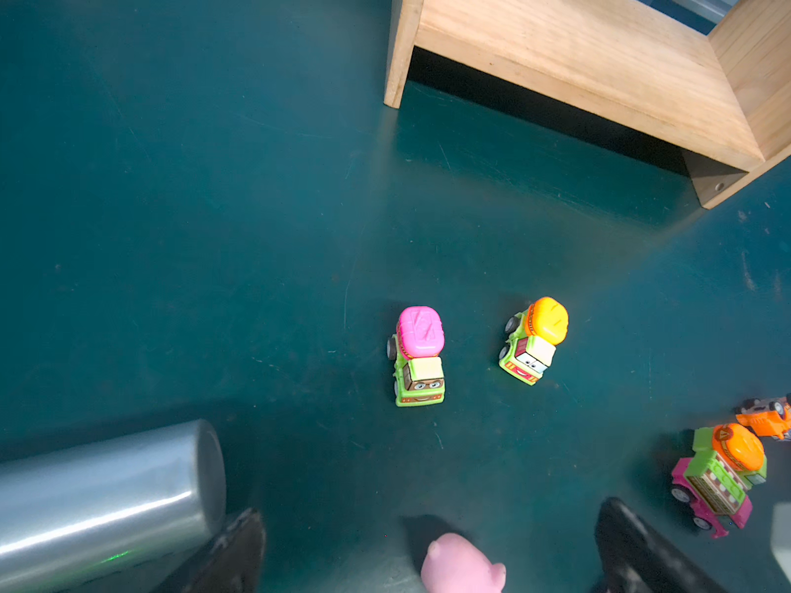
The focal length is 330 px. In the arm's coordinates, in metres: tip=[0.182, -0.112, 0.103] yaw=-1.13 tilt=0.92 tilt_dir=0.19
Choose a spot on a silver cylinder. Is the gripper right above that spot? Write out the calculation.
Silver cylinder: at (66, 515)
Spot straight below the gripper: (368, 504)
Error right in the picture ≈ -0.110 m
Error up in the picture ≈ 0.000 m
Picture right, in the arm's axes = (cos(yaw), sin(yaw)) = (cos(-1.13), sin(-1.13)) = (0.427, -0.904)
Picture up, in the arm's axes = (-sin(yaw), cos(yaw)) = (0.904, 0.427)
Move = error right * picture right + error up * picture up = -0.110 * (0.427, -0.904) + 0.000 * (0.904, 0.427) = (-0.047, 0.099) m
Goal = tip + move = (0.182, -0.112) + (-0.047, 0.099) = (0.135, -0.013) m
Distance to move = sqrt((-0.047)^2 + 0.099^2) = 0.110 m
Lined up (within 0.02 m)? 0.110 >= 0.02, so no
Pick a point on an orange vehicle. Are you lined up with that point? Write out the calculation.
Orange vehicle: at (772, 416)
Spot straight below the gripper: (368, 504)
Error right in the picture ≈ 0.323 m
Error up in the picture ≈ 0.055 m
Picture right, in the arm's axes = (cos(yaw), sin(yaw)) = (cos(-1.13), sin(-1.13)) = (0.427, -0.904)
Picture up, in the arm's axes = (-sin(yaw), cos(yaw)) = (0.904, 0.427)
Move = error right * picture right + error up * picture up = 0.323 * (0.427, -0.904) + 0.055 * (0.904, 0.427) = (0.188, -0.269) m
Goal = tip + move = (0.182, -0.112) + (0.188, -0.269) = (0.370, -0.381) m
Distance to move = sqrt(0.188^2 + (-0.269)^2) = 0.328 m
Lined up (within 0.02 m)? 0.328 >= 0.02, so no
